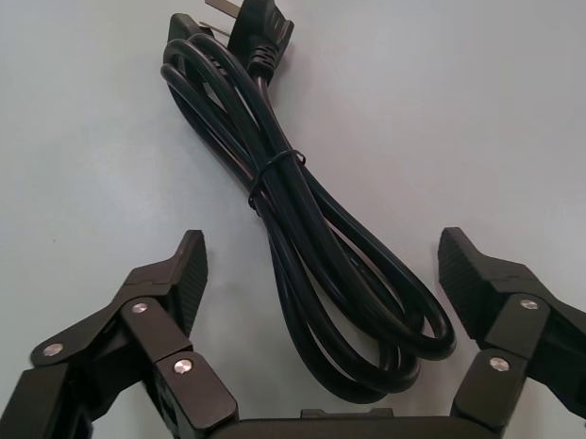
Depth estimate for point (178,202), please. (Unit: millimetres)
193 millimetres

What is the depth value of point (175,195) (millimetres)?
194 millimetres

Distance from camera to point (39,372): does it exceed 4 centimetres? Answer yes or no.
yes

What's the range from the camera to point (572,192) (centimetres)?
18.7 centimetres

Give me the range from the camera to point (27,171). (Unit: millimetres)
202 millimetres

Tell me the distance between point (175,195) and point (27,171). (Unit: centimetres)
7.6 centimetres

